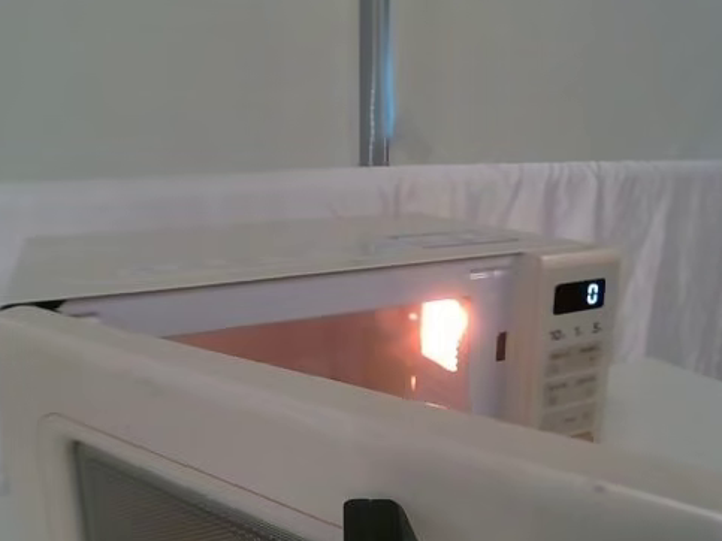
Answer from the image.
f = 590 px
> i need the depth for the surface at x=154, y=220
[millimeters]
645 millimeters
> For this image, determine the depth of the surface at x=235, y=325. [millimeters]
331 millimeters
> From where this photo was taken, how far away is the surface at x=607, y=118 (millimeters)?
1233 millimeters
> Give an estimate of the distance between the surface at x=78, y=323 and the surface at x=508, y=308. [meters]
0.289 meters
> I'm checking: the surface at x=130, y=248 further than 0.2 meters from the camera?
yes
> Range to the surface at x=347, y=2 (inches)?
38.1 inches
